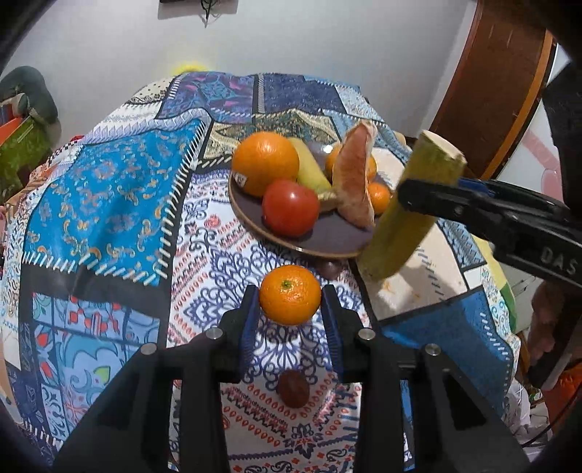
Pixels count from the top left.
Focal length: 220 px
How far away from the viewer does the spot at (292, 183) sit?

18.2 cm

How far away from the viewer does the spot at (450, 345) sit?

16.3 cm

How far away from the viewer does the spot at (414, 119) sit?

171.0 cm

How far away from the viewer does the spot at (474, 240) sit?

28.0 cm

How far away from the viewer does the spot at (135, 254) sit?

16.7 cm

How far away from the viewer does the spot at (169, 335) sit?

13.5 cm

